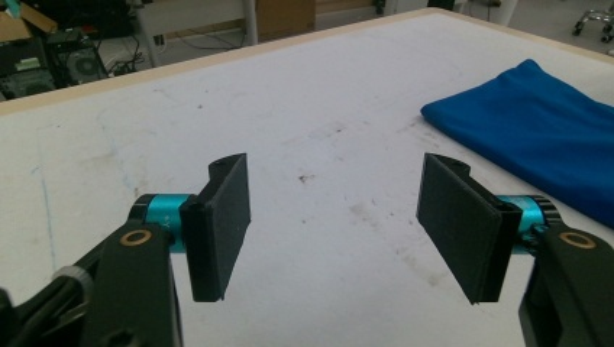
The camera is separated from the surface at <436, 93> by 367 mm.
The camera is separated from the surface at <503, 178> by 258 mm.
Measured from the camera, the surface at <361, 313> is 174 mm away.
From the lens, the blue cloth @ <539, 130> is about 305 mm away.
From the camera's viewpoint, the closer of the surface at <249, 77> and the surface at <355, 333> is the surface at <355, 333>.
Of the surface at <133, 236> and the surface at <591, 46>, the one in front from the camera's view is the surface at <133, 236>.
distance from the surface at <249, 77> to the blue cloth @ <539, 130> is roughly 318 mm
